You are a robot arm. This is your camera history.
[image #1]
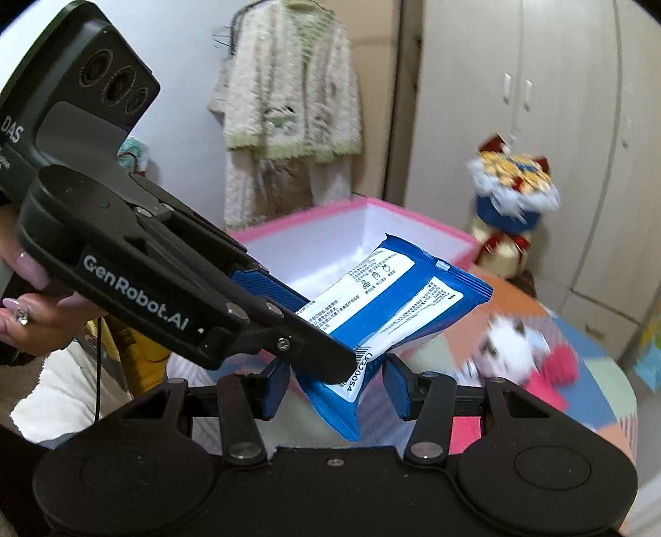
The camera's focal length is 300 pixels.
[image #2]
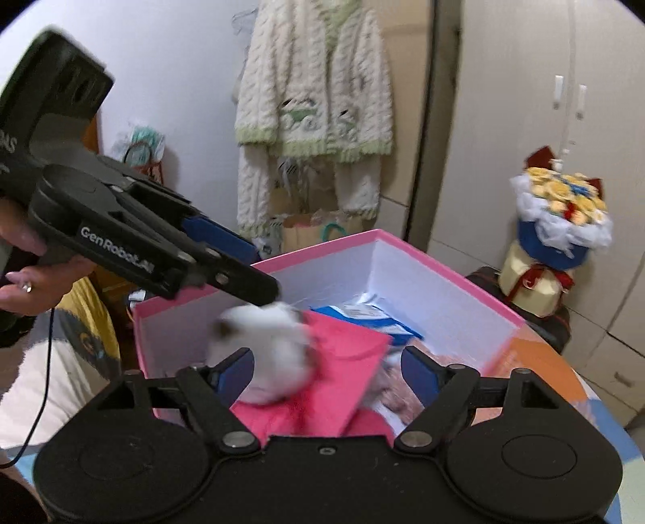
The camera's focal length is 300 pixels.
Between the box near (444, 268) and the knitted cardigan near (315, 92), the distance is 0.779 m.
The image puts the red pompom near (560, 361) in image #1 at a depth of 0.308 m.
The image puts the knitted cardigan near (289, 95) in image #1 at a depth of 0.908 m.
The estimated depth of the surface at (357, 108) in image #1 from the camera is 1.073 m.
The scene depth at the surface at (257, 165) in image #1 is 1.071 m.
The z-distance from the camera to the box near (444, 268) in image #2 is 0.295 m.
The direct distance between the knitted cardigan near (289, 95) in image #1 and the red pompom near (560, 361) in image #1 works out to 1.070 m.
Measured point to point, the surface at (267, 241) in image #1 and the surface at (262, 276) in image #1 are 0.226 m apart.
